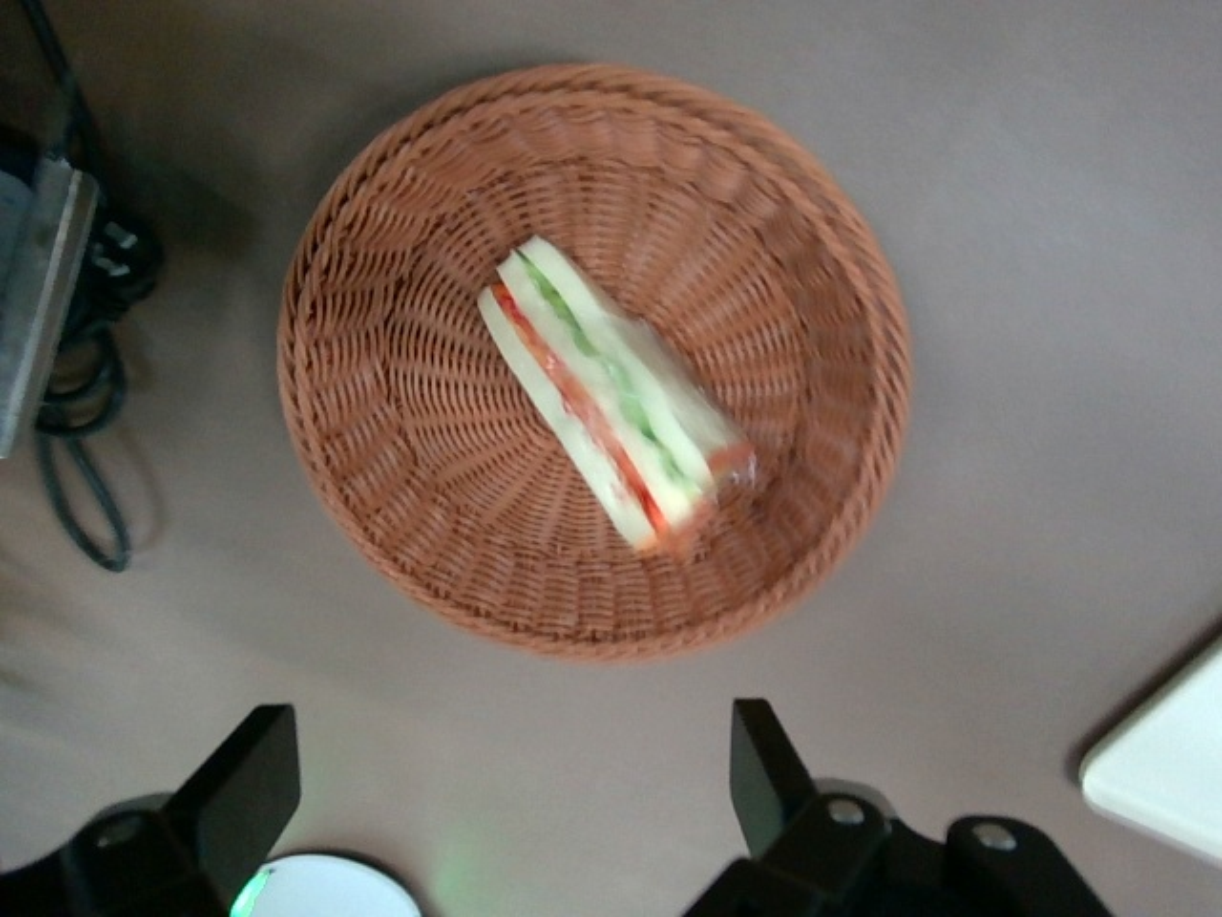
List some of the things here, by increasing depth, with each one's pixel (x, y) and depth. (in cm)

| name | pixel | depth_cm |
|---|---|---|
| wrapped sandwich | [623, 407] | 28.6 |
| brown wicker basket | [701, 216] | 33.9 |
| white plastic object | [1159, 774] | 48.2 |

